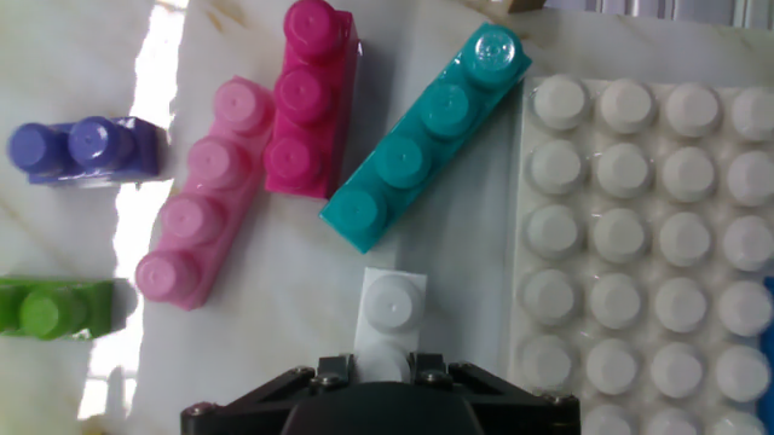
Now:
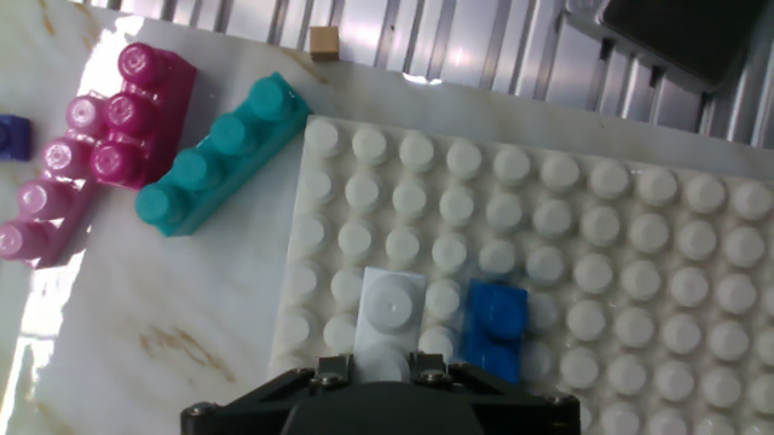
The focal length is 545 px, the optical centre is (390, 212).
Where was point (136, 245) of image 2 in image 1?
[304, 270]
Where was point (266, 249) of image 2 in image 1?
[471, 260]
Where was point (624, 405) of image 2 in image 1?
out of view
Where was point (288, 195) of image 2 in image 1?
[492, 187]
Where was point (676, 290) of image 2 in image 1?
out of view
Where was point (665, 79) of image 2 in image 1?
out of view
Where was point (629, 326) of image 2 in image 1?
out of view
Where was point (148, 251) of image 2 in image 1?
[320, 276]
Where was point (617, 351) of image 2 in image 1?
out of view
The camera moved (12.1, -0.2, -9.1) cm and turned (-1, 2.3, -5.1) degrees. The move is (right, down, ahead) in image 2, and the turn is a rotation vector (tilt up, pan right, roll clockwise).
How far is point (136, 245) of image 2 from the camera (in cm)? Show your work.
Same point in image 1: (304, 270)
Lens distortion: small
With the camera's turn undone = (304, 270) rotated by (1, -2.3, 5.1) degrees = (277, 252)
Disparity in x = 277 - 136 = 141 px
Pixels from centre = 277 - 390 = -113 px
Depth = (focal length × move right - pixels from centre × move ahead) / disparity = (545 × 12.1 - (-113) × (-9.1)) / 141 = (6594.5 - 1028.3) / 141 = 5566.2 / 141 = 39.5 cm
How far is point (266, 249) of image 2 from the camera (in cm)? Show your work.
Same point in image 1: (471, 260)
Lens distortion: small
With the camera's turn undone = (471, 260) rotated by (1, -2.3, 5.1) degrees = (445, 256)
Disparity in x = 445 - 266 = 179 px
Pixels from centre = 445 - 390 = 55 px
Depth = (focal length × move right - pixels from centre × move ahead) / disparity = (545 × 12.1 - 55 × (-9.1)) / 179 = (6594.5 - (-500.5)) / 179 = 7095 / 179 = 39.6 cm
